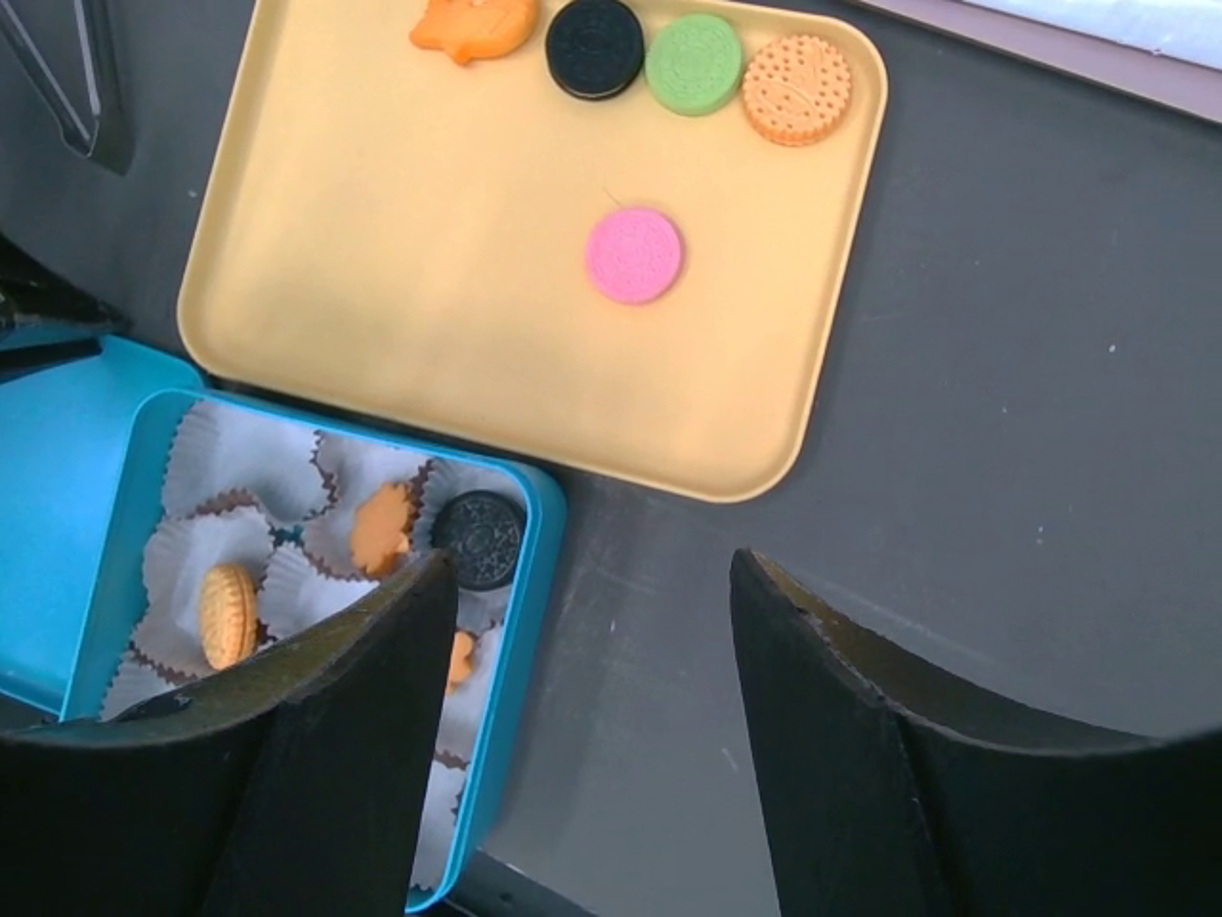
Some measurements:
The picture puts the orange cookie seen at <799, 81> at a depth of 0.33 meters.
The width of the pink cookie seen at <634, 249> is 0.04 meters.
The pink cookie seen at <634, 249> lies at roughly 0.34 meters from the camera.
